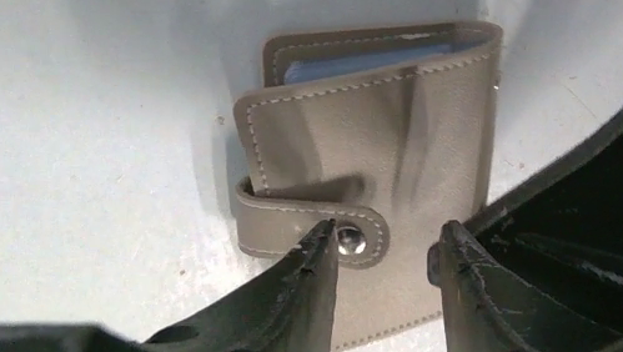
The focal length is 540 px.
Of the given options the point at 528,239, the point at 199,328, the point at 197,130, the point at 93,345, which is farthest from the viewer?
the point at 197,130

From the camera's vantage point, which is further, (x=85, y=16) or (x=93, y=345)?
(x=85, y=16)

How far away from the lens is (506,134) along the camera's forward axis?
18.7 centimetres

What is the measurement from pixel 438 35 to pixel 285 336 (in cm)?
11.1

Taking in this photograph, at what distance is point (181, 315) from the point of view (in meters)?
0.186

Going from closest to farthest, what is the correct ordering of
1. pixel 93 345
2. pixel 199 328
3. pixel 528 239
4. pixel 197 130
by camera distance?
pixel 93 345
pixel 199 328
pixel 528 239
pixel 197 130

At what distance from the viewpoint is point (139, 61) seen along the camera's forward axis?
0.142 meters

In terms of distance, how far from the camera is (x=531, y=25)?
0.547 feet

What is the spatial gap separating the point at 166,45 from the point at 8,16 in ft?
0.109

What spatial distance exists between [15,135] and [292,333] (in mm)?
98

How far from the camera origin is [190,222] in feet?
0.555

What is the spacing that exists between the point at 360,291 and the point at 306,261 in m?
0.079

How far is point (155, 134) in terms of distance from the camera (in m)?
0.153

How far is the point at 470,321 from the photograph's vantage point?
87 mm

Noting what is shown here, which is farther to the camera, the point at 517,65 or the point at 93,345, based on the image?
the point at 517,65

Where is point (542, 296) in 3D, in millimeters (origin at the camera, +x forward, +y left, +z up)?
(88, -40, -21)

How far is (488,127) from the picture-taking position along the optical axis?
164mm

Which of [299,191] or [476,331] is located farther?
[299,191]

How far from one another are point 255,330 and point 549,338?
0.041 meters

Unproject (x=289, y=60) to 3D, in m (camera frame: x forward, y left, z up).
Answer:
(0.151, 0.006, 0.032)

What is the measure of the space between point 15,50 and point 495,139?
0.474ft

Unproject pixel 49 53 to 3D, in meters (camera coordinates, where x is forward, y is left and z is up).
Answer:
(0.136, 0.061, 0.029)

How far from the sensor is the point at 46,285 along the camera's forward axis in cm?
16.7
